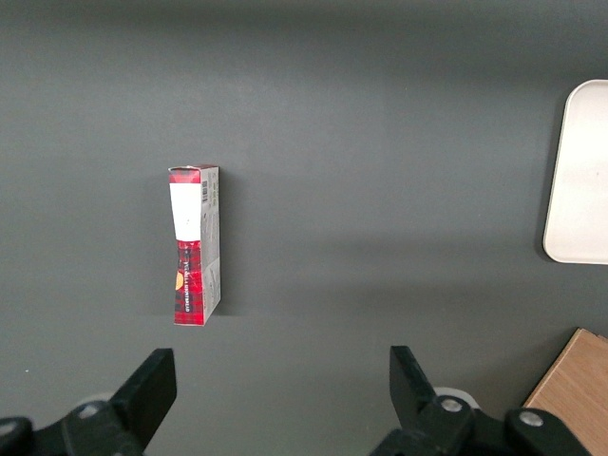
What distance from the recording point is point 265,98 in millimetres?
503

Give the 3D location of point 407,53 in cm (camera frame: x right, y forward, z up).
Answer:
(13.5, 49.3, 24.1)

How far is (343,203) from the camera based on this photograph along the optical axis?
1.744 ft

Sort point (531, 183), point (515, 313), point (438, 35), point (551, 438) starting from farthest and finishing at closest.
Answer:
1. point (515, 313)
2. point (531, 183)
3. point (438, 35)
4. point (551, 438)

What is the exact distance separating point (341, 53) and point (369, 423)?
0.57 m

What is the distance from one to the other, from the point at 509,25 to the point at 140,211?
22.37 inches

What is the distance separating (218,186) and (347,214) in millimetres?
188

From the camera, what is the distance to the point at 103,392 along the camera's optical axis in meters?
0.62

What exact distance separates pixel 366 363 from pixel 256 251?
248mm

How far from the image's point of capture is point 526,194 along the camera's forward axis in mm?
532

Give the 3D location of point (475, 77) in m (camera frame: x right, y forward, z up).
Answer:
(0.230, 0.500, 0.212)

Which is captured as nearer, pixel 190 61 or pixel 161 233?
pixel 190 61

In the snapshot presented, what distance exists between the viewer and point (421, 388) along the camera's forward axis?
4.28 inches

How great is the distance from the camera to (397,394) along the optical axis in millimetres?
125

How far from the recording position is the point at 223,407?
0.59 metres

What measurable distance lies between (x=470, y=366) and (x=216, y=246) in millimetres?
438

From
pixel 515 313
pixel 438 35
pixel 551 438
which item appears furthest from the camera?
pixel 515 313

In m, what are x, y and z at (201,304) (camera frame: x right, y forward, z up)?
(-0.131, 0.462, -0.090)

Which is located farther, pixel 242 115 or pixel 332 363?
pixel 332 363

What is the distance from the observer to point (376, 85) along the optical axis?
0.50m

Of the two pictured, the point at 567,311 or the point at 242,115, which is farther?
the point at 567,311

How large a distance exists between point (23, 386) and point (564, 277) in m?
0.86

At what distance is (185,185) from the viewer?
425 mm
